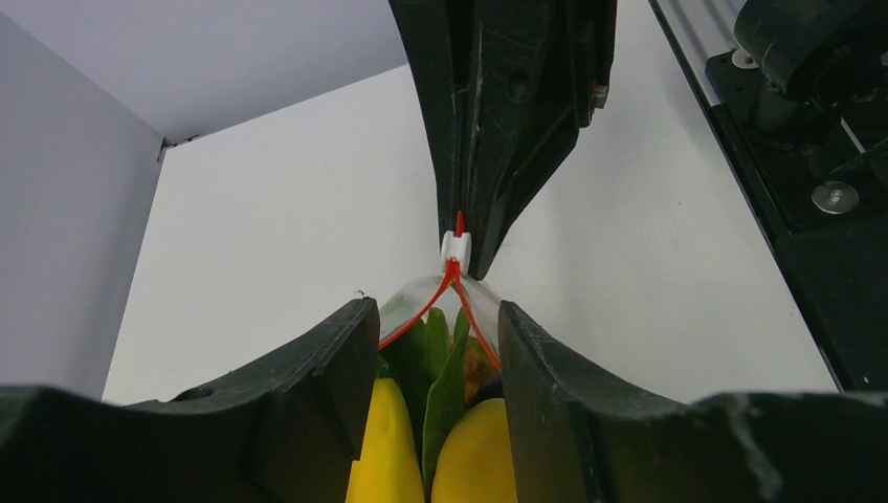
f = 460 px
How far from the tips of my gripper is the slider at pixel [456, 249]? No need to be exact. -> Roughly 0.03 m
